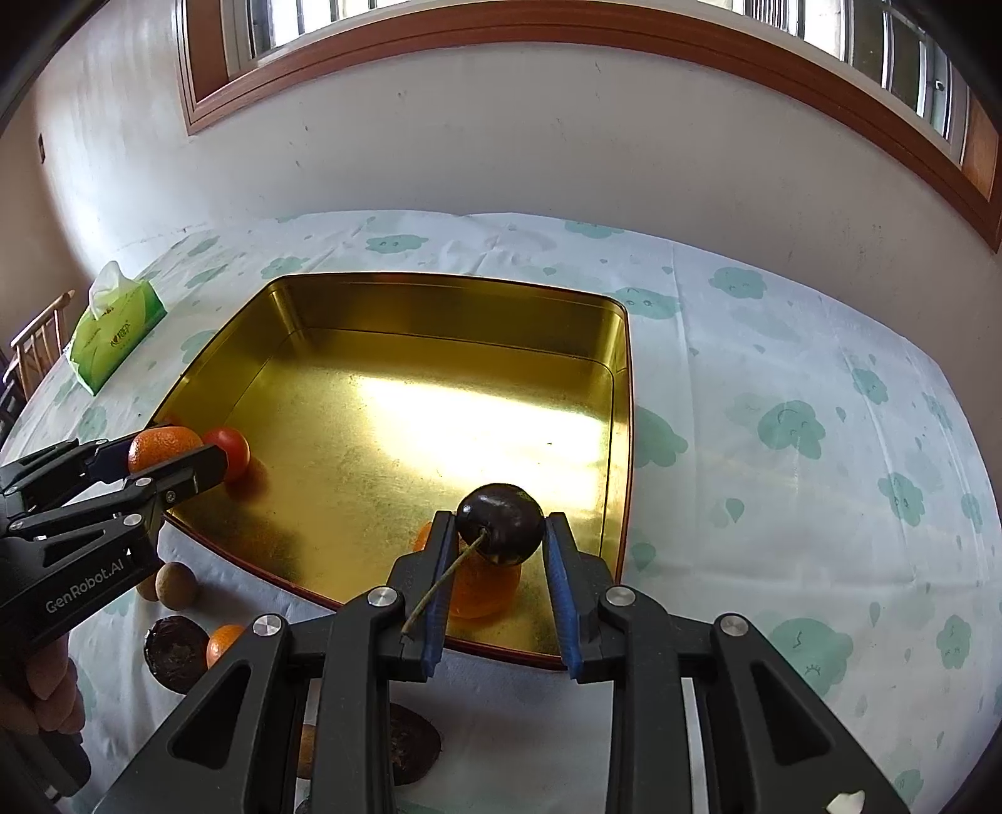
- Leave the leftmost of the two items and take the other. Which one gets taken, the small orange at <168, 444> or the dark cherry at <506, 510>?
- the dark cherry
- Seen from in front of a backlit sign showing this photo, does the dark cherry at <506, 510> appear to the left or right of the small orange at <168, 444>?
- right
